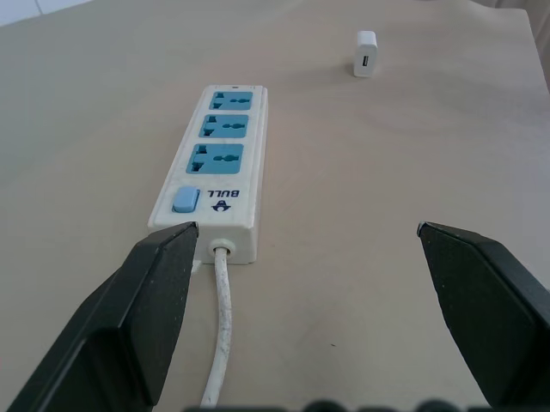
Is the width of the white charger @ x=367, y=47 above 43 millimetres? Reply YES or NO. NO
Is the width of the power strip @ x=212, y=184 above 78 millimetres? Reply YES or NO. NO
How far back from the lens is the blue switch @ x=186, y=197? 18.3 centimetres
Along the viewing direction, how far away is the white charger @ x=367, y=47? 35.9 centimetres
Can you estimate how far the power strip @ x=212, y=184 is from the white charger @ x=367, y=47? 26.4 centimetres
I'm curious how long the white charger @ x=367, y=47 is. 4.9 centimetres
